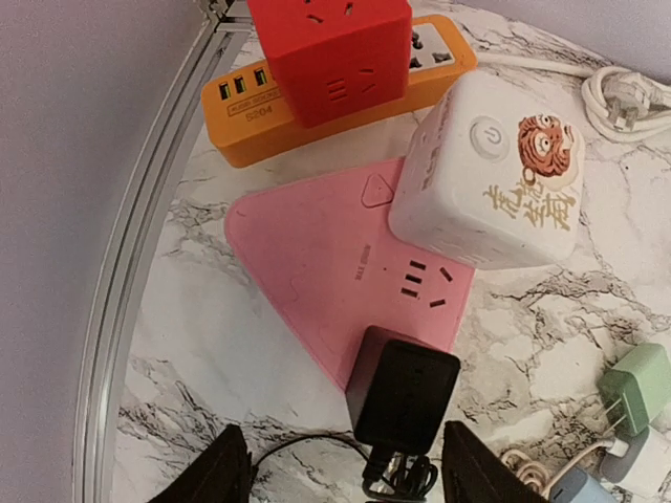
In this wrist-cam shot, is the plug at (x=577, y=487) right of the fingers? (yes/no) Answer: yes
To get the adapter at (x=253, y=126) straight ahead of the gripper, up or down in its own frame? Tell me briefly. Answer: Move up.
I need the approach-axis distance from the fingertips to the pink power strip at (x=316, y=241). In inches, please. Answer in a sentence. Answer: Along the gripper's pointing direction, the pink power strip at (x=316, y=241) lies ahead of the fingertips by 3.1 in.
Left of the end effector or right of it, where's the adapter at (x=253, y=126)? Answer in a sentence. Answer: For alignment with the adapter at (x=253, y=126), the direction of travel is left.
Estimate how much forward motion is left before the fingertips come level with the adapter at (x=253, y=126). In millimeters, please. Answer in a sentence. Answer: The forward offset of the adapter at (x=253, y=126) from the gripper's fingertips along the tool axis is 125 mm.
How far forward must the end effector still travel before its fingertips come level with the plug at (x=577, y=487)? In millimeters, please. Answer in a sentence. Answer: Along the gripper's pointing direction, the plug at (x=577, y=487) lies ahead of the fingertips by 13 mm.
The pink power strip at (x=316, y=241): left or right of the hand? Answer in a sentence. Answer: Relative to my fingers, the pink power strip at (x=316, y=241) is on my left.
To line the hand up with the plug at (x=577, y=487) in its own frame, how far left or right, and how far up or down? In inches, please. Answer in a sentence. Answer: The gripper should go 5.2 in to the right and 3.5 in down.
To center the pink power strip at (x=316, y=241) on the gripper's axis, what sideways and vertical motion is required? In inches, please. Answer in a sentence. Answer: Move the gripper 0.5 in to the left and 1.2 in up.
